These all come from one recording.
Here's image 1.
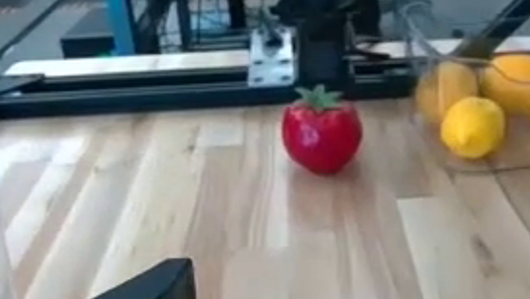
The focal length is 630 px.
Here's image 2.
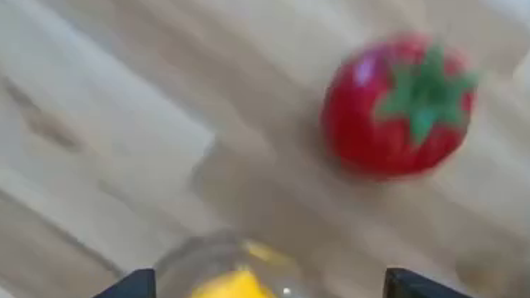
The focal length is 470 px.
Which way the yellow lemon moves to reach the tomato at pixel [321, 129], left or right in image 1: left.
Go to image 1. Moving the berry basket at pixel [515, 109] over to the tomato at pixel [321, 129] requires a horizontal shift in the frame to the left.
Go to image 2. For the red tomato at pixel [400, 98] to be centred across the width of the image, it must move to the left.
